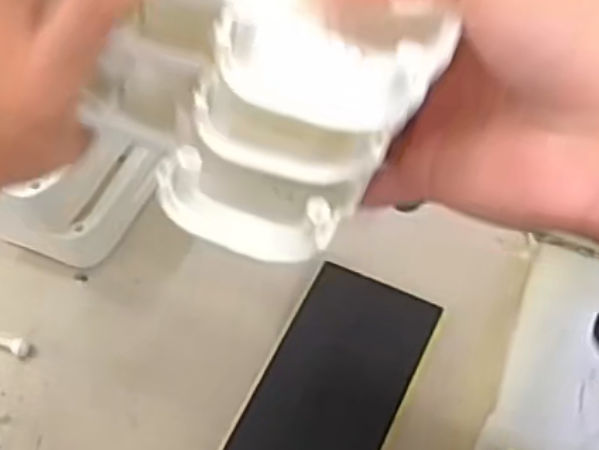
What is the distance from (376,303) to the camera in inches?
21.74

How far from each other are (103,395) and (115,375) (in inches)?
0.64

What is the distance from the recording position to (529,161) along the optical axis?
24.4 centimetres

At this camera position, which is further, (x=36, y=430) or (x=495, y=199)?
(x=36, y=430)

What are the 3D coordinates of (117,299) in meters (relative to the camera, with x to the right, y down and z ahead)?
(-0.133, 0.054, 0.565)

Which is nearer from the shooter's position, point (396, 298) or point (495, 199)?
point (495, 199)

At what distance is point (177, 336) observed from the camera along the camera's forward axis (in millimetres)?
561

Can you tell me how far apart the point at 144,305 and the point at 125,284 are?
21mm

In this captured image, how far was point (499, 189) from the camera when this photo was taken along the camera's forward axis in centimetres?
25.3

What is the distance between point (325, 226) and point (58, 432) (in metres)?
0.338

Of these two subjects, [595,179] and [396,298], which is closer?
[595,179]

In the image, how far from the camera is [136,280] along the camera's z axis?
569 millimetres

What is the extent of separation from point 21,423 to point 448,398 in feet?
0.954

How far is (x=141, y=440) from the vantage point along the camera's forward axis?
52.9 cm

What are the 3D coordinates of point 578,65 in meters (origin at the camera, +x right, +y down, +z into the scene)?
(0.073, -0.041, 0.227)

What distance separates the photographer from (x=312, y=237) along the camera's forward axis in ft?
0.912

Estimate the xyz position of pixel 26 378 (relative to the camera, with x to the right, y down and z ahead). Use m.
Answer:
(-0.194, 0.109, 0.537)

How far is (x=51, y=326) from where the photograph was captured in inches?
21.67

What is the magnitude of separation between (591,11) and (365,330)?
0.350 m

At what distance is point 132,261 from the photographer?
1.870 ft

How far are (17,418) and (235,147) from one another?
346mm
